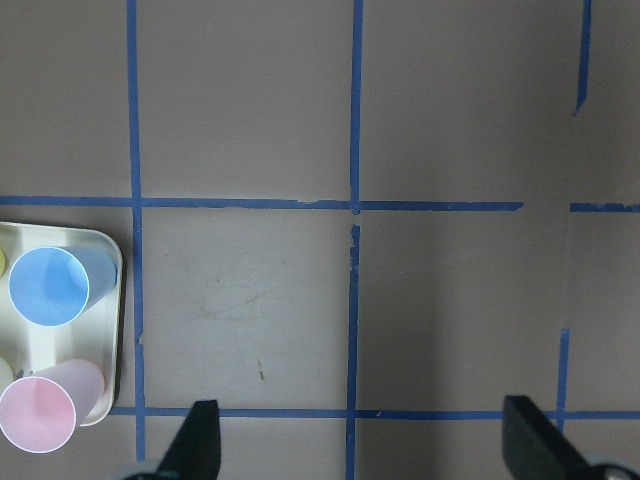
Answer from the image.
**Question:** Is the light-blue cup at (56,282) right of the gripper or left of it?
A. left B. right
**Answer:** A

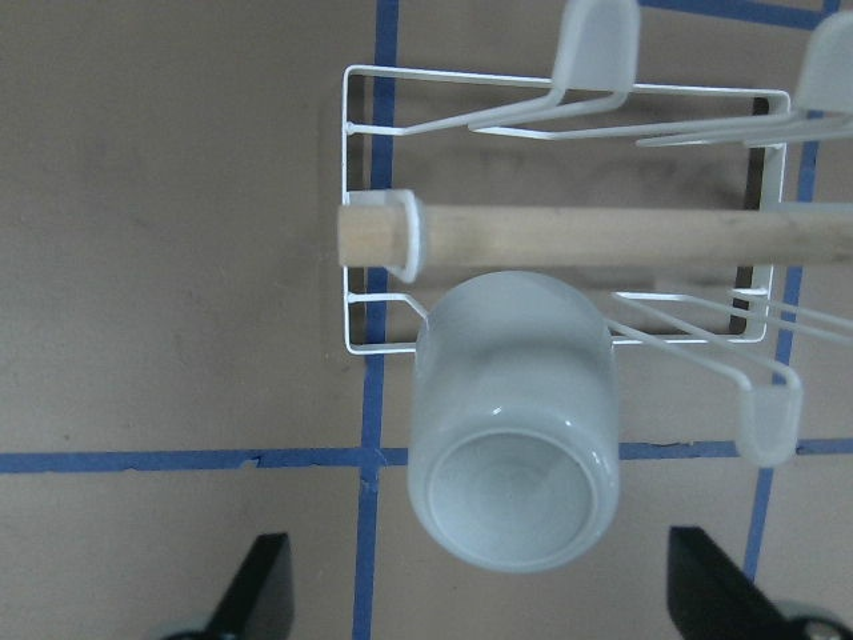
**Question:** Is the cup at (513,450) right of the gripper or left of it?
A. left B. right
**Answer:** B

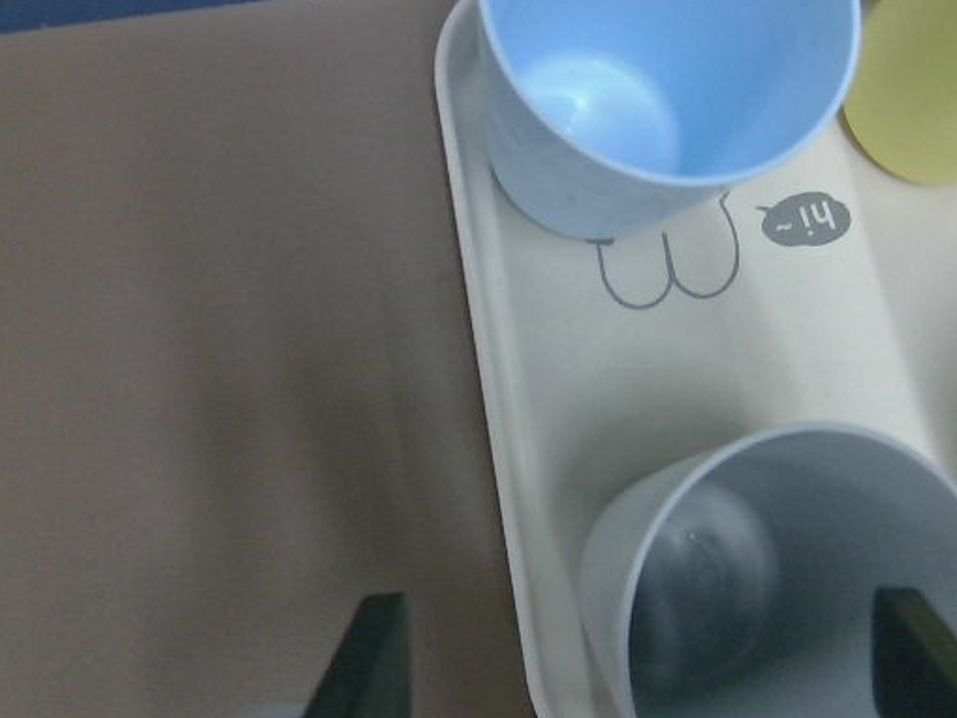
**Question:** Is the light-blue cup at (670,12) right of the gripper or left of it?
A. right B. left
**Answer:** A

